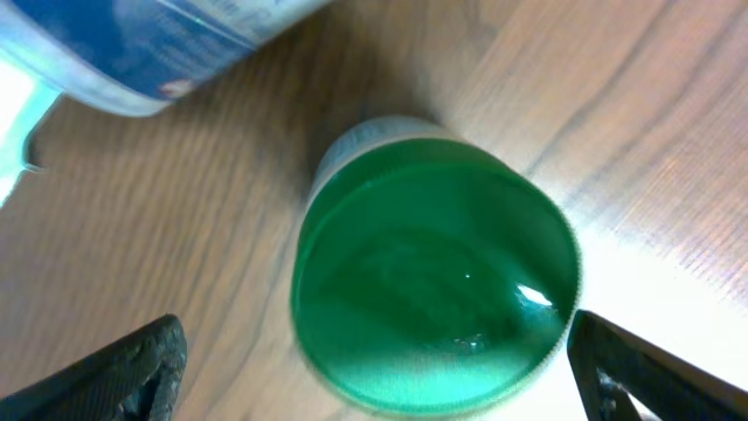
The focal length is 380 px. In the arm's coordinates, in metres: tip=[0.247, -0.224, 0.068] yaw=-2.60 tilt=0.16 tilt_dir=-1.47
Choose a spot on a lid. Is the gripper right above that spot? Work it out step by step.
Lid: pixel (434, 275)
Spot straight below the gripper: (369, 348)
Error right in the image ≈ 0.013 m
Error up in the image ≈ 0.024 m
Image right, in the arm's axes = (cos(yaw), sin(yaw)) = (cos(-2.60), sin(-2.60)) = (-0.857, -0.516)
Image up, in the arm's axes = (-sin(yaw), cos(yaw)) = (0.516, -0.857)
Move = error right × image right + error up × image up = 0.013 × (-0.857, -0.516) + 0.024 × (0.516, -0.857) = (0.001, -0.027) m
Target = tip + move = (0.247, -0.224) + (0.001, -0.027) = (0.248, -0.251) m
Length of the move = √(0.001² + (-0.027)²) = 0.027 m
Lined up (within 0.02 m)? 0.027 ≥ 0.02, so no
